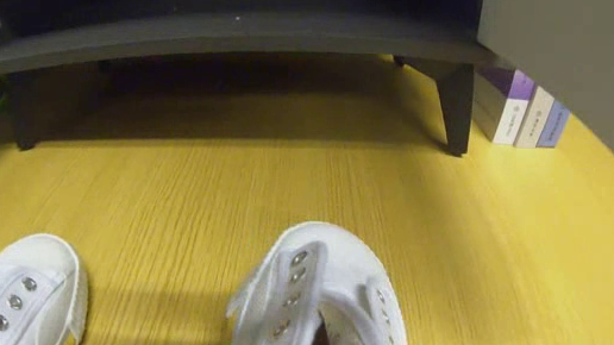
Question: How far are the point at (465, 199) and the point at (395, 215) from each other? Give it in millimetres. Answer in a sentence.
Answer: The point at (465, 199) and the point at (395, 215) are 74 mm apart.

Question: What's the depth of the point at (408, 38) in this frame? Give it in millimetres. Tell me briefly.
Answer: The depth of the point at (408, 38) is 285 mm.

Question: What's the length of the vector from the point at (64, 256) to the point at (233, 195)? Give it in millimetres. Answer in a sentence.
Answer: In the real scene, the point at (64, 256) and the point at (233, 195) are separated by 141 mm, point to point.

Question: How long would a straight line from the point at (540, 156) to the point at (36, 98) be? Give it in millimetres. Answer in a sentence.
Answer: The 3D distance between the point at (540, 156) and the point at (36, 98) comes to 569 mm.

